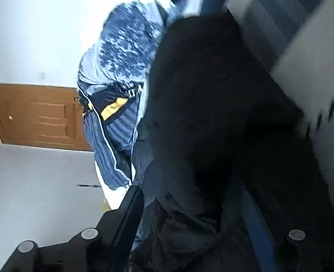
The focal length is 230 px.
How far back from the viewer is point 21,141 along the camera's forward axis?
2.538 m

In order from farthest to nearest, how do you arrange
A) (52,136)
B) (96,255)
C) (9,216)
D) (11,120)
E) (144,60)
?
(52,136) > (11,120) > (9,216) > (144,60) > (96,255)

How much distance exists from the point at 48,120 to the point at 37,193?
2.824ft

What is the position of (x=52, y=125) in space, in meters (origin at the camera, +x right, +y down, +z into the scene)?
(-1.356, -0.117, 2.439)

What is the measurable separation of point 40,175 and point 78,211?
67.0cm

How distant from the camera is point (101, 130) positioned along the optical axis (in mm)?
1028

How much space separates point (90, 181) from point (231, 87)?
107.59 inches

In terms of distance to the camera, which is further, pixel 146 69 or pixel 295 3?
pixel 146 69

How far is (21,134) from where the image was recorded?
96.13 inches

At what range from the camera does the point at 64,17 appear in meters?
1.543

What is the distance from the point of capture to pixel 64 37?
5.530 ft

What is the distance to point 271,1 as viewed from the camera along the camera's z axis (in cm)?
18.5

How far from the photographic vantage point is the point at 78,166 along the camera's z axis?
2.705m

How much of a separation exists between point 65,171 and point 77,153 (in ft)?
1.042

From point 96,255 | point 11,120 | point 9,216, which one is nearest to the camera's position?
point 96,255

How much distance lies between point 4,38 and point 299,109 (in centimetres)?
228.2

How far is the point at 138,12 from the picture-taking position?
1.923 feet

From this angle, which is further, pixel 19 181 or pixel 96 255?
pixel 19 181

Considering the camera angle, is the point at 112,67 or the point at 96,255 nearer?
the point at 96,255

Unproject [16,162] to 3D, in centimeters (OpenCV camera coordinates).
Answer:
(-194.0, 33.8, 242.6)

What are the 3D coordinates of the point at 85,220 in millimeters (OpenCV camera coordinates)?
(-918, 925, 2293)

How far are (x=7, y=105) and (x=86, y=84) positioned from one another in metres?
1.802

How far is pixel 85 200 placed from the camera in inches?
96.40
